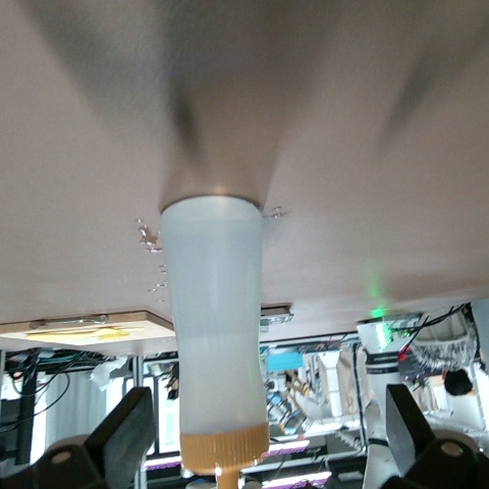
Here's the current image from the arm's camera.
How much do the fingers need to go left or right to get in line with the bottle at x=216, y=335?
Answer:
left by 36 millimetres
What's the remaining forward stroke to the bottle at x=216, y=335?
Answer:
roughly 67 millimetres
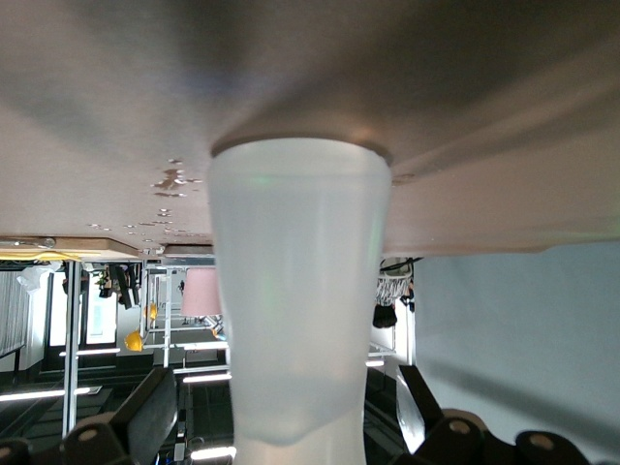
How much do the fingers need to go left or right to get in line with the bottle?
Answer:
right by 5 millimetres
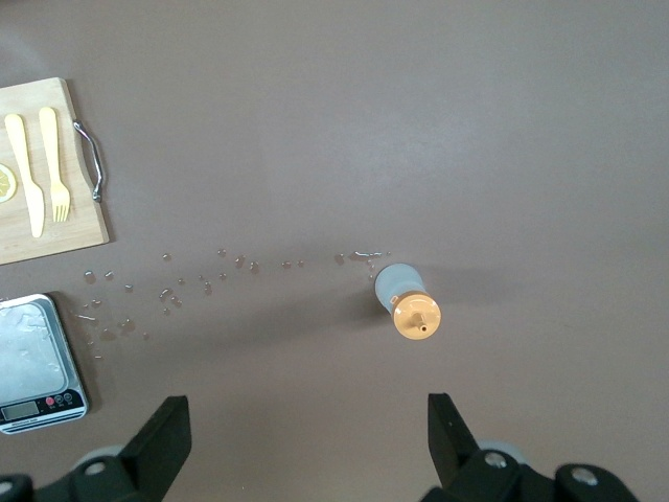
How much do the fingers need to go left or right to get in line with the sauce bottle at x=409, y=303?
Answer:
right by 94 millimetres
